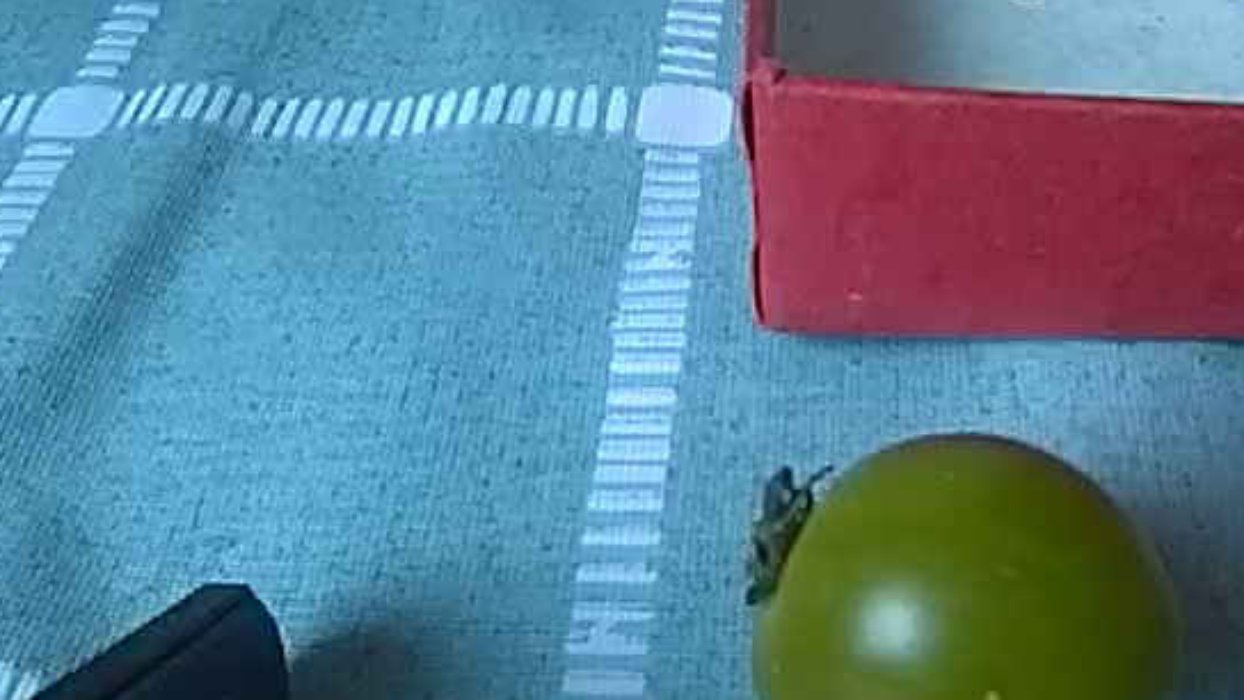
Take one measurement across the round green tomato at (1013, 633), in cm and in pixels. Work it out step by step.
Actual size ≈ 3.4 cm
Endpoints: (753, 633), (1174, 633)
Apparent size = 1174 − 753 = 421 px
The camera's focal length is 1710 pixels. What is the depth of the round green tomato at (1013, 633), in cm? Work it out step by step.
Depth = focal length × actual size ÷ apparent size = 1710 × 3.4 ÷ 421 = 13.8 cm
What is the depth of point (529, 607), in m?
0.163
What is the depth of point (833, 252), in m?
0.181
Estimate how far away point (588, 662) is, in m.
0.157
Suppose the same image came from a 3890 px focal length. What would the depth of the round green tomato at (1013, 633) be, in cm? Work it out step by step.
Depth = focal length × actual size ÷ apparent size = 3890 × 3.4 ÷ 421 = 31.4 cm
